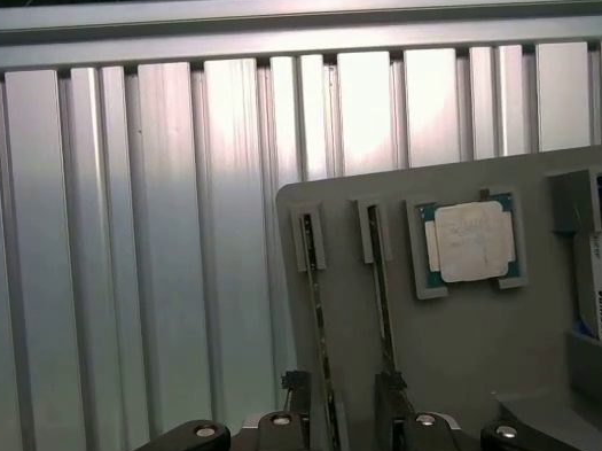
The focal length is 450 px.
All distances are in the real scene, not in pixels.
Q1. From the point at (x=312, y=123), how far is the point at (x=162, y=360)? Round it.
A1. 17 cm

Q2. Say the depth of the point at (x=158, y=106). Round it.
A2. 27 cm

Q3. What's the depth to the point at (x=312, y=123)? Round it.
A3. 27 cm

